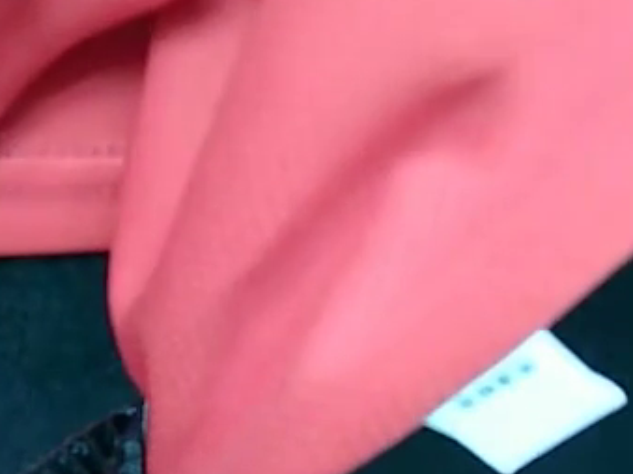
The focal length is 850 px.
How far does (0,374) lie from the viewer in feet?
0.48

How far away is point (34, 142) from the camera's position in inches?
5.28

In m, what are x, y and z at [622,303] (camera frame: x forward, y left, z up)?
(0.151, -0.053, -0.012)

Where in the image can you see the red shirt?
(421, 133)

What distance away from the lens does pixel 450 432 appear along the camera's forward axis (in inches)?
6.25

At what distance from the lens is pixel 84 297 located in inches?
5.64

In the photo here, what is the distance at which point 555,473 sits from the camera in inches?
6.42

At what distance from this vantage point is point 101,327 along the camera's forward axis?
14.5 cm

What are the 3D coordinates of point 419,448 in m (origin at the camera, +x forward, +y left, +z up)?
(0.159, -0.019, -0.040)

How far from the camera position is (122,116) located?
0.443 ft

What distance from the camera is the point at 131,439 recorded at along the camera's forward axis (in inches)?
4.45
